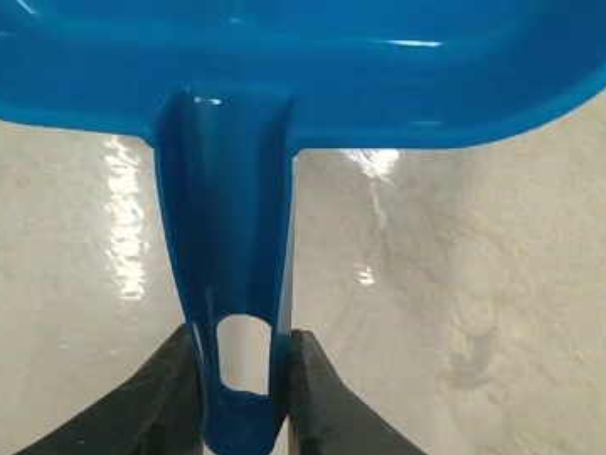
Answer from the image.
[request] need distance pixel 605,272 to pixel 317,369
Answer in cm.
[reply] 13.1 cm
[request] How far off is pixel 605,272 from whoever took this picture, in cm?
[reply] 20.7 cm
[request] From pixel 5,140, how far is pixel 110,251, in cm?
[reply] 4.1 cm
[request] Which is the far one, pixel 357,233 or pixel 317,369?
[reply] pixel 357,233
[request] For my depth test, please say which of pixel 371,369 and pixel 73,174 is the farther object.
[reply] pixel 371,369
